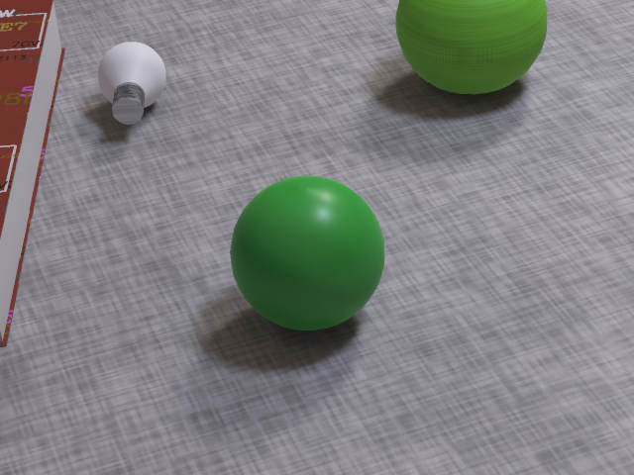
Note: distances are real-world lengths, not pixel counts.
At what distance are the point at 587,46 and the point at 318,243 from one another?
25.6 cm

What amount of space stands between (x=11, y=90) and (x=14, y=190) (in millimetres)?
67

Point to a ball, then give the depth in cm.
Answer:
(307, 252), 58.0 cm

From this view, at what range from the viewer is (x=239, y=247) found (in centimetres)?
59.4

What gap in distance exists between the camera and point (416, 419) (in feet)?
1.877

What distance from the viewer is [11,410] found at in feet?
1.933

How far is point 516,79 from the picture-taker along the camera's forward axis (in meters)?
0.738

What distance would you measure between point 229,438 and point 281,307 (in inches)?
2.03

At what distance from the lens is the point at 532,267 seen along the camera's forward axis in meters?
0.640

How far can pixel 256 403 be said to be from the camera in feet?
1.917

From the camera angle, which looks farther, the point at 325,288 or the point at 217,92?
the point at 217,92

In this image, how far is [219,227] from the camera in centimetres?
67.6

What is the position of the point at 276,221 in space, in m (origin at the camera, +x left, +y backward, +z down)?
(0.014, -0.584, -0.006)

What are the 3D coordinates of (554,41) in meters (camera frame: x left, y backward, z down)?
(-0.113, -0.788, -0.093)

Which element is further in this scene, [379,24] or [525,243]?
[379,24]

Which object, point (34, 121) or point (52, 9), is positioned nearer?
point (34, 121)

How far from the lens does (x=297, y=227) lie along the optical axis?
0.582 meters
